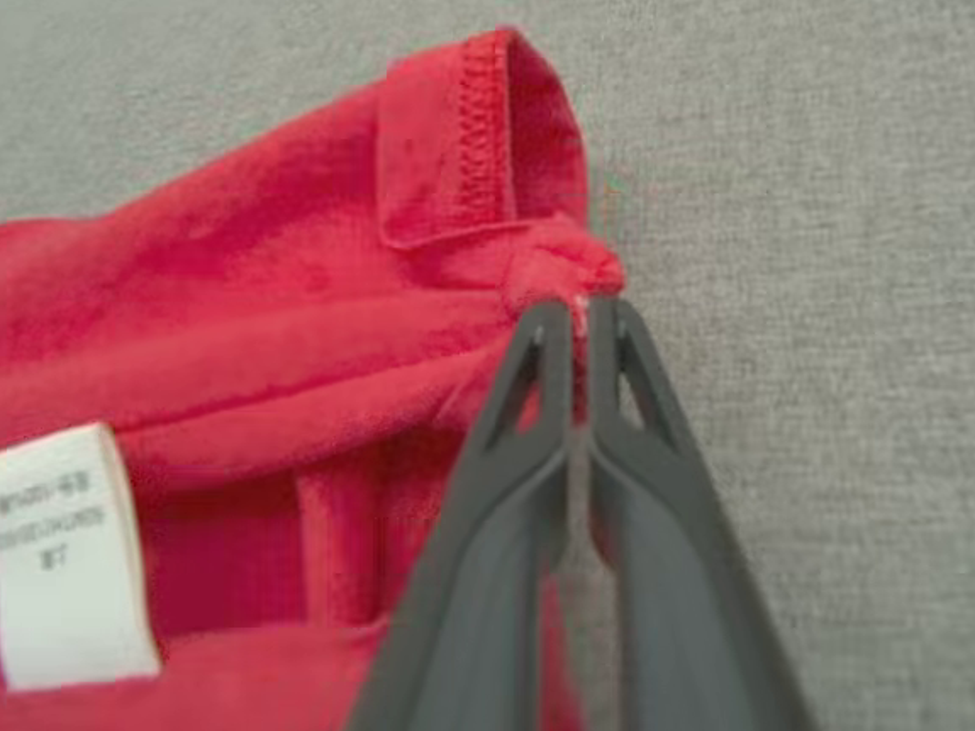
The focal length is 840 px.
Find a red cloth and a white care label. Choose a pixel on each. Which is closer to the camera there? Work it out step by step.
Red cloth: at (177, 309), depth ≈ 13.7 cm
White care label: at (48, 487), depth ≈ 10.9 cm
Compare the depths: 10.9 < 13.7
Closer: white care label
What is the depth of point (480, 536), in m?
0.071
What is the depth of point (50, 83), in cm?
27.1
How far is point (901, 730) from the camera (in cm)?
9.7
